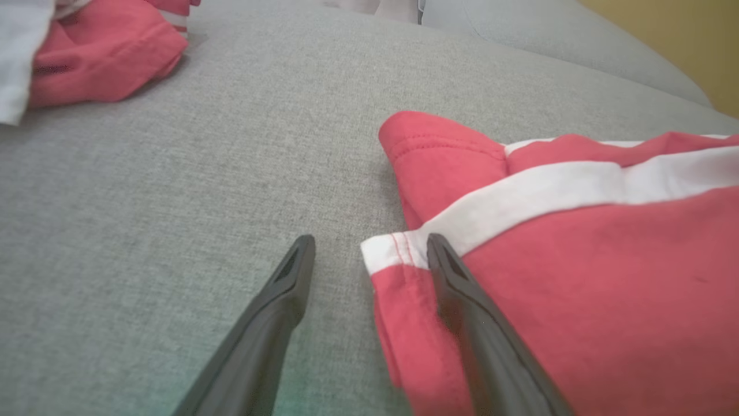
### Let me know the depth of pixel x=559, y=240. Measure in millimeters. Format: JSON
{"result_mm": 98}

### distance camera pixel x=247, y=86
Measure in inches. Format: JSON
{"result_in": 6.5}

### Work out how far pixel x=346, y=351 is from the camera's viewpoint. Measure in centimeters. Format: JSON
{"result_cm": 9.3}

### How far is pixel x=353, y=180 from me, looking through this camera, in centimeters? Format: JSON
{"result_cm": 13.1}

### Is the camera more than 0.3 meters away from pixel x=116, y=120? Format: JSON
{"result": false}

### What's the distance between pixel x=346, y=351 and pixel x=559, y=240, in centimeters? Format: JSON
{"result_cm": 8.3}

